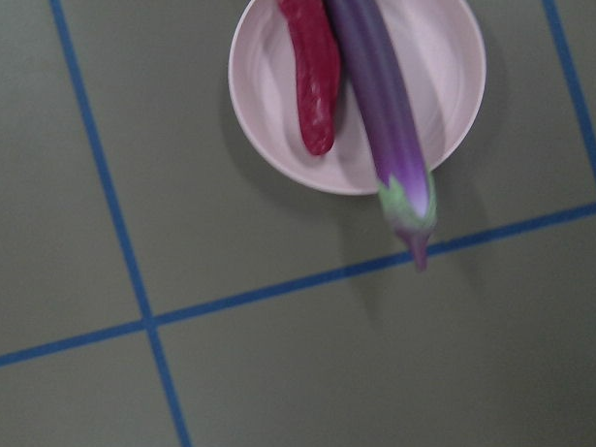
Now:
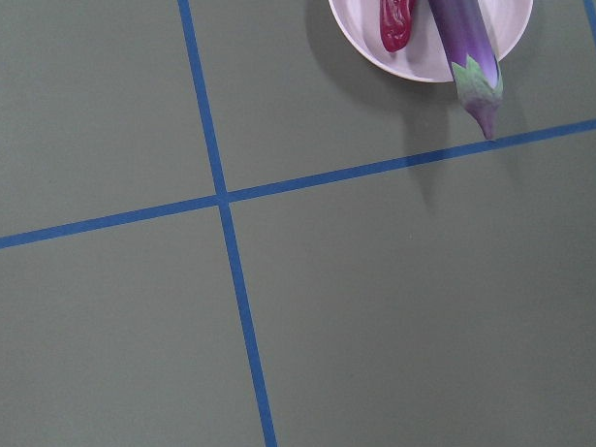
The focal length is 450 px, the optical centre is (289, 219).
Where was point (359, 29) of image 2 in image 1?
[279, 128]
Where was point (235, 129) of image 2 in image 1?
[156, 249]
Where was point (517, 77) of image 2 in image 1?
[475, 162]
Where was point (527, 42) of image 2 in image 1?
[487, 118]
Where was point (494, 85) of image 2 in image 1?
[423, 213]
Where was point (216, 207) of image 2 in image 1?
[143, 333]
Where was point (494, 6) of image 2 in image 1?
[443, 81]
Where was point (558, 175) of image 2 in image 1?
[525, 277]
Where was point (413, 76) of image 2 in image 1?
[343, 184]
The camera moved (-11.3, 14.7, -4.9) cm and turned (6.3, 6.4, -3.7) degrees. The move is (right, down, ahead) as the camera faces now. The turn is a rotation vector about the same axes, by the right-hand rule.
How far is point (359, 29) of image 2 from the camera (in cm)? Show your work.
Same point in image 1: (279, 128)
Lens distortion: small
Corrected for the turn = (279, 128) rotated by (-6.3, -6.4, 3.7) degrees = (233, 176)
Shift in y = 176 - 29 = 147 px
Pixels from centre = 176 - 219 = -43 px
Depth = (focal length · move down - pixels from centre · move ahead) / shift = (450 · 14.7 - (-43) · (-4.9)) / 147 = (6615 - 210.7) / 147 = 6404.3 / 147 = 43.6 cm
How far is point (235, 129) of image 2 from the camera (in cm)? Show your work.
Same point in image 1: (156, 249)
Lens distortion: small
Corrected for the turn = (156, 249) rotated by (-6.3, -6.4, 3.7) degrees = (94, 291)
Shift in y = 291 - 129 = 162 px
Pixels from centre = 291 - 219 = 72 px
Depth = (focal length · move down - pixels from centre · move ahead) / shift = (450 · 14.7 - 72 · (-4.9)) / 162 = (6615 - (-352.8)) / 162 = 6967.8 / 162 = 43.0 cm
